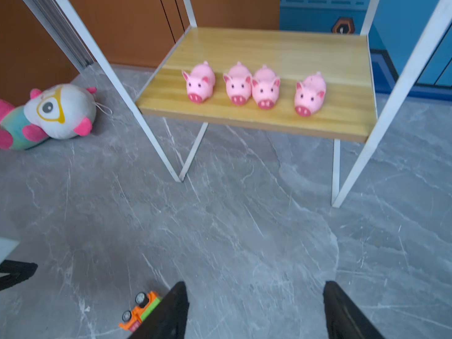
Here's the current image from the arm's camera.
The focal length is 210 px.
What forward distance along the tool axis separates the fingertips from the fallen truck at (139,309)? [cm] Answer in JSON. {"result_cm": 10.3}
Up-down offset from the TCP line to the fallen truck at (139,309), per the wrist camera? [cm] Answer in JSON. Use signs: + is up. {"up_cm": -17.6}
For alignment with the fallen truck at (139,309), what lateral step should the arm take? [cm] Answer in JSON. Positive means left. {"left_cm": 15.1}
